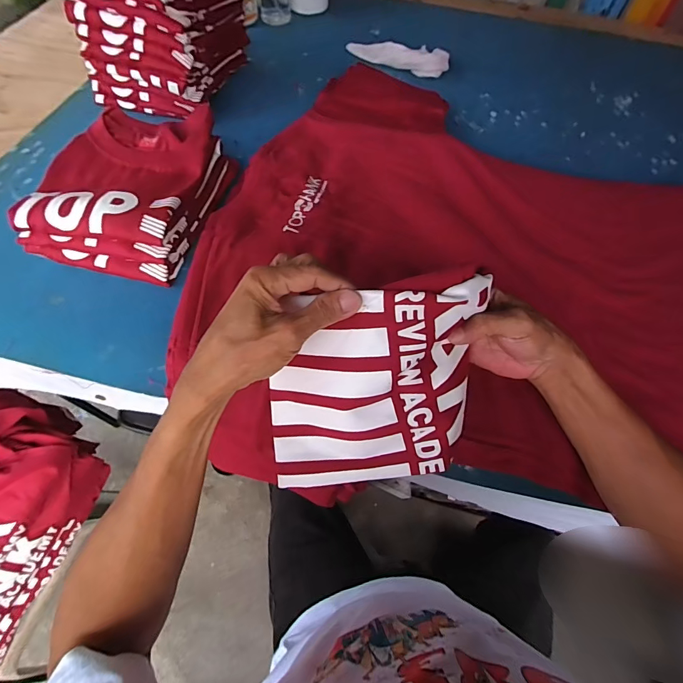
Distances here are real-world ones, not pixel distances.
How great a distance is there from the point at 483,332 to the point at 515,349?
0.036 m

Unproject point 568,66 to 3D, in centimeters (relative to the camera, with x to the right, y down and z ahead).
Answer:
(53.5, -64.8, 89.3)

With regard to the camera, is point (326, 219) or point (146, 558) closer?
point (146, 558)

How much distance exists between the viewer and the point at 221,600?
1077 mm

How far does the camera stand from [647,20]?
1.034 meters

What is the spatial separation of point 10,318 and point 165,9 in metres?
0.481

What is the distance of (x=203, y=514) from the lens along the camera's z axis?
1.193 meters

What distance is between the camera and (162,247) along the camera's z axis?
453 millimetres

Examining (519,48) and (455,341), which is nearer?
(455,341)

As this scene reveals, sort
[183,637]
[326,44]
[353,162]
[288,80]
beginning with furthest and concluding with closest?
[183,637]
[326,44]
[288,80]
[353,162]

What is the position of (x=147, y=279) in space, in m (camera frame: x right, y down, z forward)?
(-0.246, -0.078, 0.480)

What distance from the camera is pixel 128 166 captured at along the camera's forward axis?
51.9 centimetres

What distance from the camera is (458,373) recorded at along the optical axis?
346mm

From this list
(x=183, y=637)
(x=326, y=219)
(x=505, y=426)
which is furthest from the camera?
(x=183, y=637)

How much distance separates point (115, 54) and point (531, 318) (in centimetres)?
73.8

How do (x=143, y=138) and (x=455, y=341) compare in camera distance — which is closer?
(x=455, y=341)

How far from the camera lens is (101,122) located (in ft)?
1.764

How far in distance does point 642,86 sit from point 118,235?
1.088 m

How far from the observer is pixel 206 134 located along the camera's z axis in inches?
21.21

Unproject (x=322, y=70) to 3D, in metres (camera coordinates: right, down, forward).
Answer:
(-0.039, -0.558, 0.781)

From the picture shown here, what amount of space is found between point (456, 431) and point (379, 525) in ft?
3.394

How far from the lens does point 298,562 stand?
0.617 meters

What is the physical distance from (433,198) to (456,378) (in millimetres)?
333
